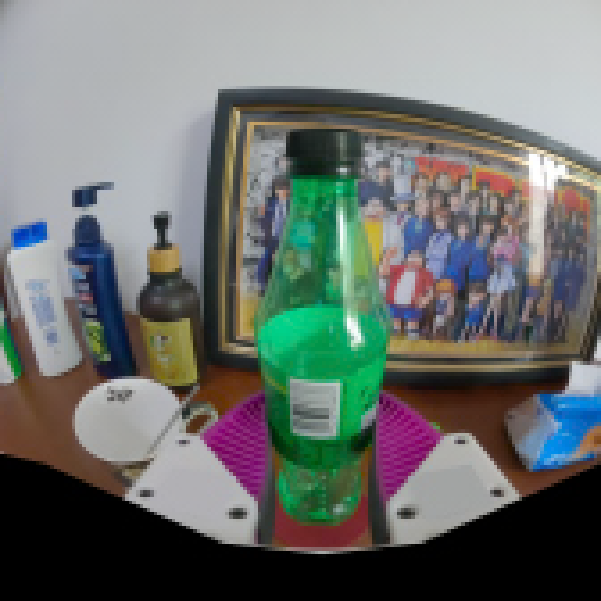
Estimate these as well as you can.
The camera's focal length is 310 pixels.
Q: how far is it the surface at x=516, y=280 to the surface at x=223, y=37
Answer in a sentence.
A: A straight line from the surface at x=516, y=280 to the surface at x=223, y=37 would be 0.54 meters long.
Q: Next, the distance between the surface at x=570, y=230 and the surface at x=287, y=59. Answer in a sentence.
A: In the real scene, the surface at x=570, y=230 and the surface at x=287, y=59 are separated by 0.47 meters, point to point.
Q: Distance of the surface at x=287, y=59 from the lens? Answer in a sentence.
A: Measured from the camera, the surface at x=287, y=59 is 0.33 meters away.
